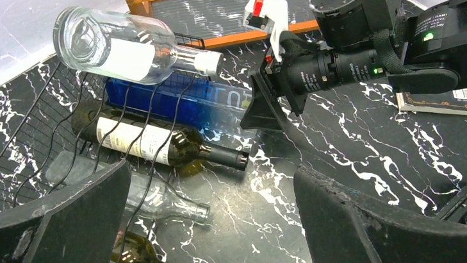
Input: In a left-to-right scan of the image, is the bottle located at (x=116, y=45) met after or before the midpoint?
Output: before
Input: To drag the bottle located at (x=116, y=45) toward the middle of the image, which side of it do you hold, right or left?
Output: right
